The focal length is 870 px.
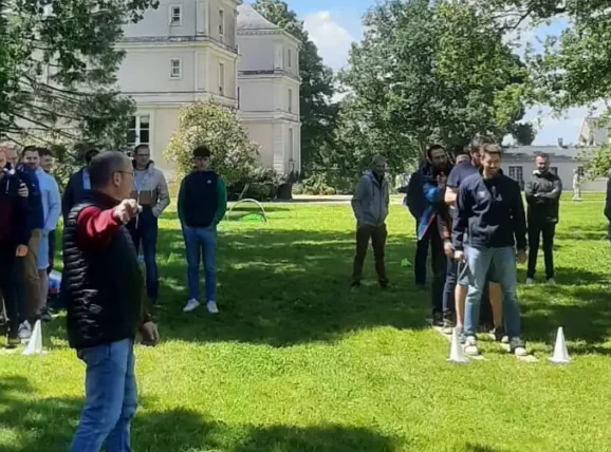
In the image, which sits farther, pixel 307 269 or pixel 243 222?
pixel 243 222

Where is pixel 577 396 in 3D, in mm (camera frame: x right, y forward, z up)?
(2181, 7043, -1361)

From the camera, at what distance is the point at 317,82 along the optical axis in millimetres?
69114

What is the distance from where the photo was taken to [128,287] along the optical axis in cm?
453

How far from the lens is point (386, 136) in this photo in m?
46.1

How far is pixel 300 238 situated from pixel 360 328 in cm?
1089

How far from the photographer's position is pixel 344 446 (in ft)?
19.2

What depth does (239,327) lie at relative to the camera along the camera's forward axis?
32.0 ft

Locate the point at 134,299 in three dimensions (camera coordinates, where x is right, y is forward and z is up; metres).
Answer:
(-0.88, 4.56, -0.38)

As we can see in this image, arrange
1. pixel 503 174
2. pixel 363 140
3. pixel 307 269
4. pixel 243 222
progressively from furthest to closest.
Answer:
1. pixel 363 140
2. pixel 243 222
3. pixel 307 269
4. pixel 503 174

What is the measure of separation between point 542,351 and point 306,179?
50.5 meters

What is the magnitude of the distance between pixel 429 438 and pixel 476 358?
2.35 m

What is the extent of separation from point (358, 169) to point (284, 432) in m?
43.8

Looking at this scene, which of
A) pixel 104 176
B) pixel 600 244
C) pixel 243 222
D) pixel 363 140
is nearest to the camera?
pixel 104 176

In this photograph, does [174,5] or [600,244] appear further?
[174,5]

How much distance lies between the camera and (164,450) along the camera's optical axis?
5703 millimetres

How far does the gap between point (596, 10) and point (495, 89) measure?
4.50m

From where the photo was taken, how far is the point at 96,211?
4.41 m

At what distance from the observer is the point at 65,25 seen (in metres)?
18.5

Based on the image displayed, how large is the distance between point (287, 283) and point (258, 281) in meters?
0.51

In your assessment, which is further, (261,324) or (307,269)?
(307,269)

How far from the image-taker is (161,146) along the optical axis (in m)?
48.7

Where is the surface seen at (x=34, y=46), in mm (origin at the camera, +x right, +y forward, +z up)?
(-6426, 20453, 4250)
